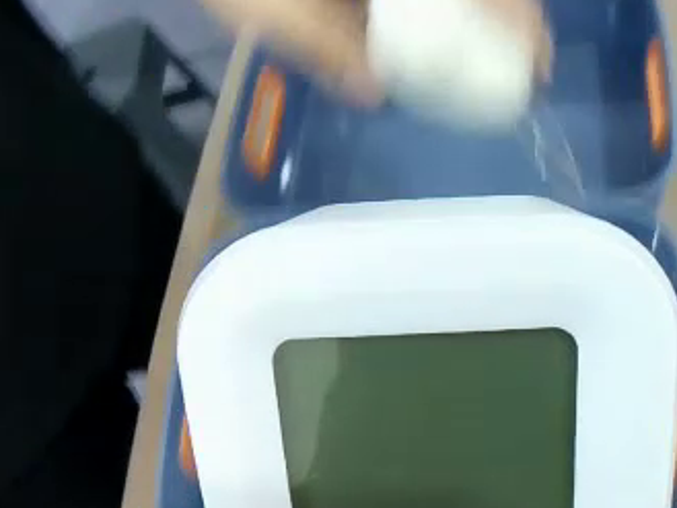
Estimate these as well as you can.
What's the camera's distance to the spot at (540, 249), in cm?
8.9cm
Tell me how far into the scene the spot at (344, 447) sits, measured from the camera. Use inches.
3.8in
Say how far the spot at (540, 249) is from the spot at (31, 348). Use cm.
49.8cm
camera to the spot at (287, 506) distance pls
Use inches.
3.9in
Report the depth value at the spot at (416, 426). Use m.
0.094m
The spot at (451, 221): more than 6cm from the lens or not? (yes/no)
yes
